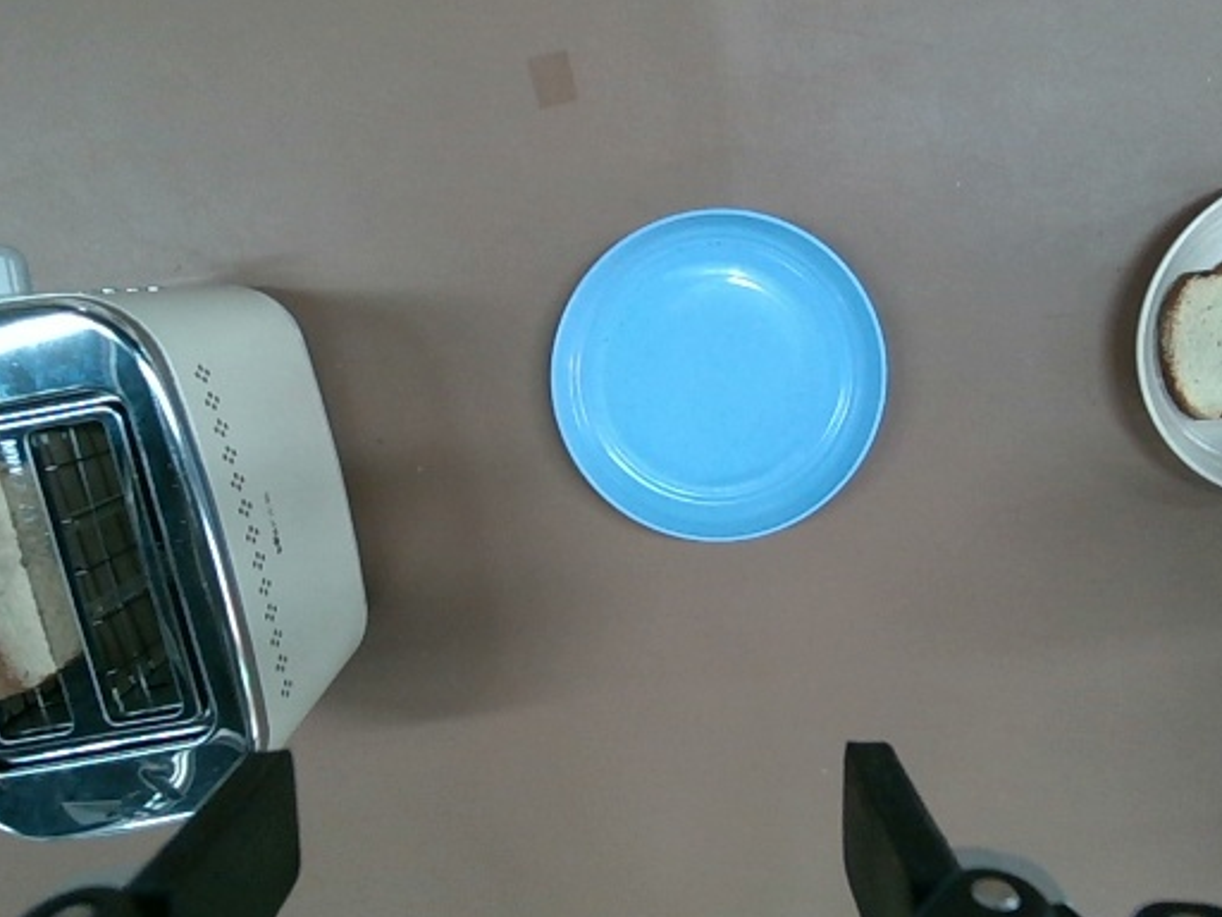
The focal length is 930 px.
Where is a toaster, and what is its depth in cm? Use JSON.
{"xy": [153, 419], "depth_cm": 39.8}
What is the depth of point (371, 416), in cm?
58.1
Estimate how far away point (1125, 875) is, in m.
0.629
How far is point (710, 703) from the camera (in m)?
0.611
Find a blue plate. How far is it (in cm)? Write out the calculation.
Location: (719, 357)
Opposite edges: (552, 376), (886, 376)
Apparent size = 886 − 552 = 334 px
True size ≈ 20.0 cm
Depth = focal length × true size / apparent size = 930 × 20.0 / 334 = 55.7 cm
